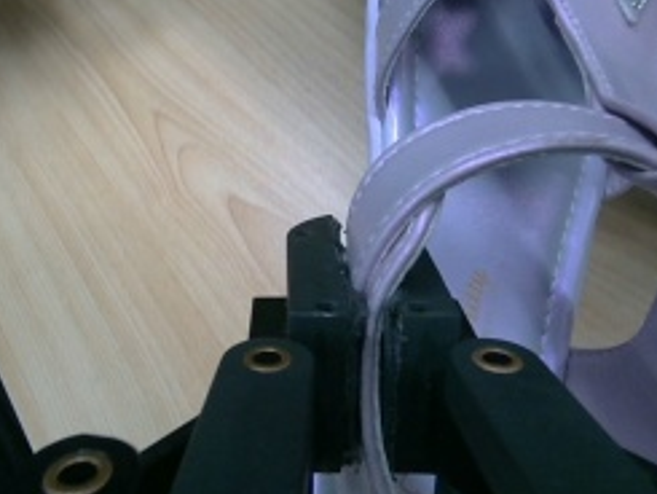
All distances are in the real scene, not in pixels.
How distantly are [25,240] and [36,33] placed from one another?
0.149m

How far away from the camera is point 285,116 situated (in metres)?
0.283

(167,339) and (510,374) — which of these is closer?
(510,374)

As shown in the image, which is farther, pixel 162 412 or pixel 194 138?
pixel 194 138

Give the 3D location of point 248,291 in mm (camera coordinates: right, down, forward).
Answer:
(-34, 19, 246)

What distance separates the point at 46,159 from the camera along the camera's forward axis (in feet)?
0.984

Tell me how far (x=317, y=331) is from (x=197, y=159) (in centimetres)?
21.9

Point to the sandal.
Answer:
(540, 175)

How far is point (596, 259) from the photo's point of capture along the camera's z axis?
0.741 ft

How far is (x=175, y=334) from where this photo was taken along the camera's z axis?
0.800 feet

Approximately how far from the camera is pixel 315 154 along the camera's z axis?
0.270 m

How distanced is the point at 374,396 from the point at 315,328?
1.4cm

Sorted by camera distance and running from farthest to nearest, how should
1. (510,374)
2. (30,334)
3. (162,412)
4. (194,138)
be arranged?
(194,138) > (30,334) > (162,412) > (510,374)

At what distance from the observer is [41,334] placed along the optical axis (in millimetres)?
255

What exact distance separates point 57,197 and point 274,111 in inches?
4.65

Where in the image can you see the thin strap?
[390, 245]

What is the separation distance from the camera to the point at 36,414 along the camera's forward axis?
0.239 meters

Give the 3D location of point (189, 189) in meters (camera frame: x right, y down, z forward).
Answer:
(-0.067, -0.028, 0.275)

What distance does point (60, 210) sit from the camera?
0.931 ft
